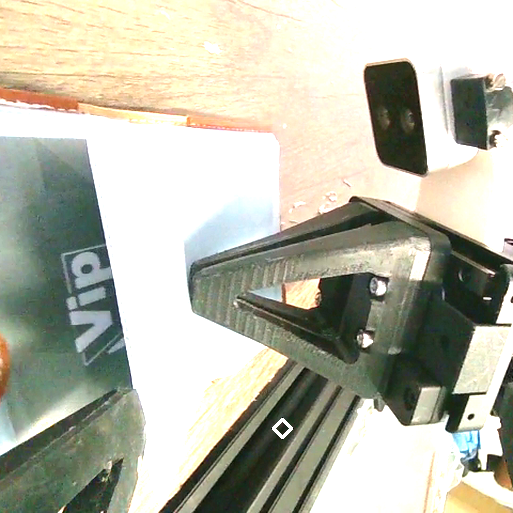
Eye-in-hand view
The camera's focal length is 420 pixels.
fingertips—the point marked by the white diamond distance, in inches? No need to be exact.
The distance separating the point marked by the white diamond from the fingertips is 6 inches.
